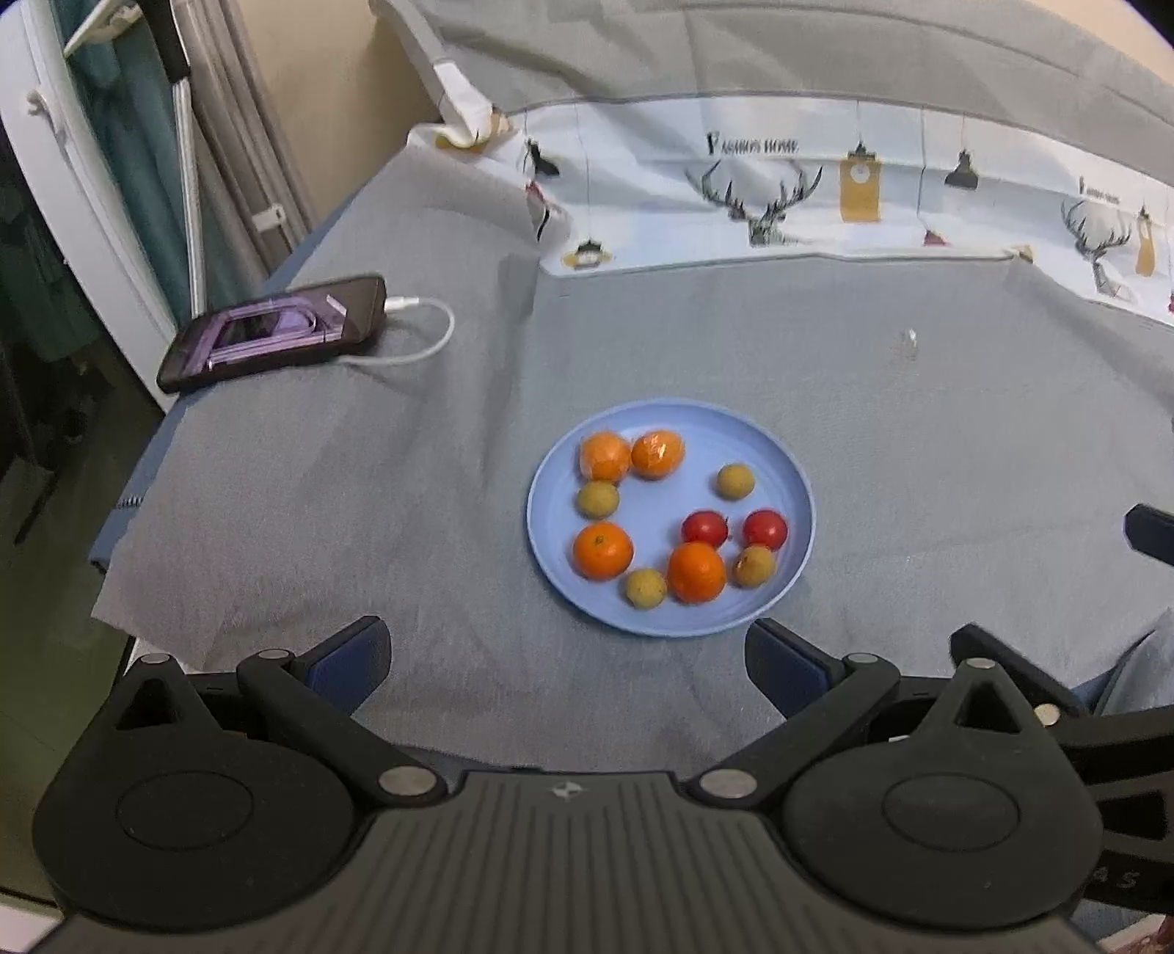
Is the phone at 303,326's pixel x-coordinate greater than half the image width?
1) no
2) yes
1
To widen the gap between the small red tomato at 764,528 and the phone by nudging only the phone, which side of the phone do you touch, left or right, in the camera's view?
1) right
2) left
1
